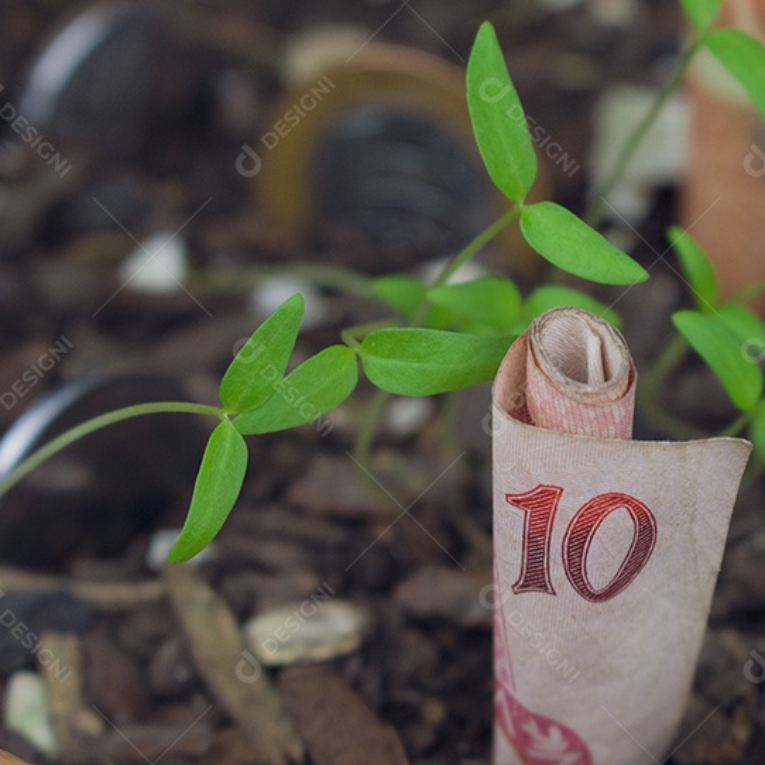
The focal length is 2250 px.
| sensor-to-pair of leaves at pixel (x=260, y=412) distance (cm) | 14.2 |
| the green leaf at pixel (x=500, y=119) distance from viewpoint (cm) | 14.4 |
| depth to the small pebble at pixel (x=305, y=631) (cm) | 16.7 |
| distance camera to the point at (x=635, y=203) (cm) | 20.9 |
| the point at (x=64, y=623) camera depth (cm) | 16.8 |
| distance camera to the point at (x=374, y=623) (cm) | 16.9 |
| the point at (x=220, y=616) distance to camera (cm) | 16.9 |
